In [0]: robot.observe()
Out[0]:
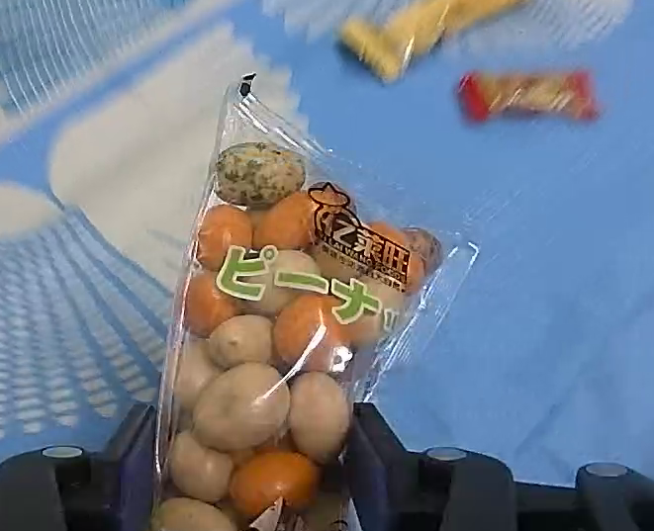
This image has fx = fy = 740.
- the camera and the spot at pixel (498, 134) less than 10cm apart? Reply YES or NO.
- NO
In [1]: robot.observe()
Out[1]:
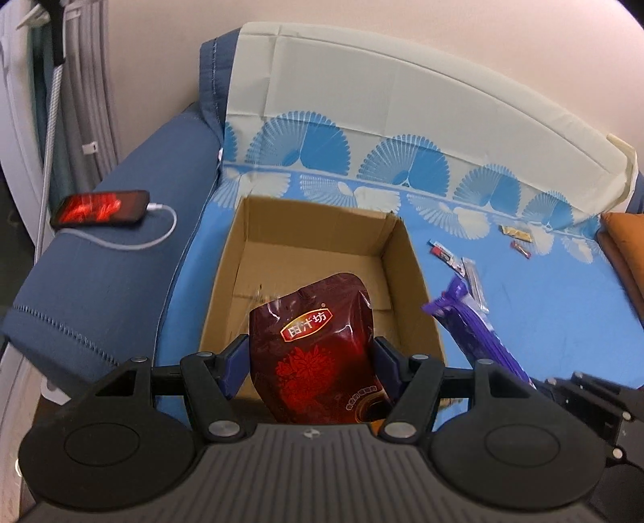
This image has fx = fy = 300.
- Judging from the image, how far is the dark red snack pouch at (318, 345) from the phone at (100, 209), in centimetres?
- approximately 38.9cm
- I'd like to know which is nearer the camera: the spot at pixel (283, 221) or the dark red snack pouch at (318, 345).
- the dark red snack pouch at (318, 345)
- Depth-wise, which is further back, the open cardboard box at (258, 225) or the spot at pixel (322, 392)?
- the open cardboard box at (258, 225)
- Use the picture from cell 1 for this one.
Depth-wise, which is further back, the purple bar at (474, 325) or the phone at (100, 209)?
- the phone
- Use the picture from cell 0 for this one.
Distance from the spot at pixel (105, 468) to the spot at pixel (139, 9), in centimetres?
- approximately 30.0cm
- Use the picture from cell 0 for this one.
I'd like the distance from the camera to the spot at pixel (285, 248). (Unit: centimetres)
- approximately 15.3cm
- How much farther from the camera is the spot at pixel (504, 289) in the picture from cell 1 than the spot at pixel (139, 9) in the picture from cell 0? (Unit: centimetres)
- 24.9cm
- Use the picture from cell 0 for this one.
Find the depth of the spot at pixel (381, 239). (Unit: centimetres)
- approximately 16.4cm
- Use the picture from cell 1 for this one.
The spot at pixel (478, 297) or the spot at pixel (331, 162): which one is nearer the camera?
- the spot at pixel (478, 297)
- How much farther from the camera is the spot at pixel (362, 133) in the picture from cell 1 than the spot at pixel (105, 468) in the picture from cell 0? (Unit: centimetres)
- 59.6cm
